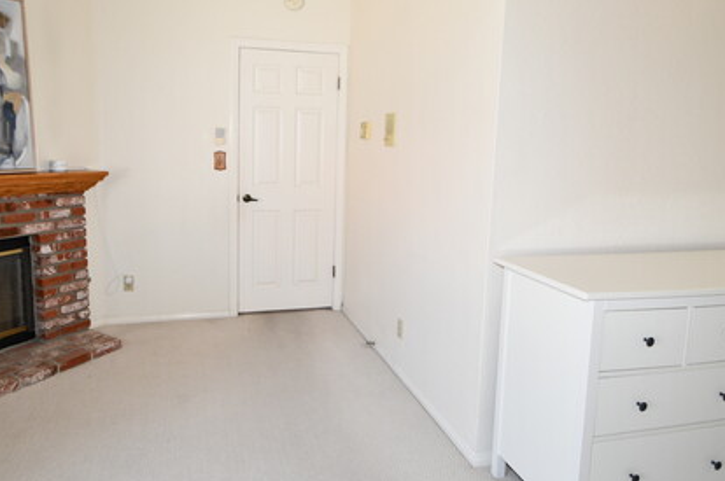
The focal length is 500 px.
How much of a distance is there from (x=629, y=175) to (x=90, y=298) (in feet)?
11.3

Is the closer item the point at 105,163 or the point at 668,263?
the point at 668,263

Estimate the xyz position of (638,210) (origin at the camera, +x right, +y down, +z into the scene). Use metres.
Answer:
(1.23, -0.14, 2.39)

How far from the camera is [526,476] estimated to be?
2097 mm

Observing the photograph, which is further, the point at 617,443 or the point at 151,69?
the point at 151,69

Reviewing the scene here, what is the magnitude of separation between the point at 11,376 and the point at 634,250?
331 cm

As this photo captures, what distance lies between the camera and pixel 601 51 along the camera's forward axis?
219 centimetres

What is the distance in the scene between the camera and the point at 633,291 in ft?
5.71

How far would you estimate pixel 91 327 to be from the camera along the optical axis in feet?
11.8

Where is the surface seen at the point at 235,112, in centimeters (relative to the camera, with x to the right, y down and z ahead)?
(-98, -99, 374)

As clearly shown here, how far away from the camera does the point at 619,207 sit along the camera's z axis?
2.36m

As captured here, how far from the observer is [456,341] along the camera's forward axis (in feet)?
8.22

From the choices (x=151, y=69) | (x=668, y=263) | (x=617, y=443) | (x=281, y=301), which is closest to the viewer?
(x=617, y=443)

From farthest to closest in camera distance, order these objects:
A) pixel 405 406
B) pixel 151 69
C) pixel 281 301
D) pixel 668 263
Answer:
pixel 281 301
pixel 151 69
pixel 405 406
pixel 668 263

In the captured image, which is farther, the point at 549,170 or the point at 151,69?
the point at 151,69

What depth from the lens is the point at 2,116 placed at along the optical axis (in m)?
2.82

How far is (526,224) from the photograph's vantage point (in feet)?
7.33

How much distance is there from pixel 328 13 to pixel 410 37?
4.09 feet

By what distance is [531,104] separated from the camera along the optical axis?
2142mm

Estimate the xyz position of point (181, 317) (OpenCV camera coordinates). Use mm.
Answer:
(-1444, 604, 3909)

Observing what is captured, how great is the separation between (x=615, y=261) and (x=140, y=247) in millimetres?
3102

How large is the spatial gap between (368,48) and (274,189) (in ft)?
4.27

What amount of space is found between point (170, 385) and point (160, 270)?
3.80 feet
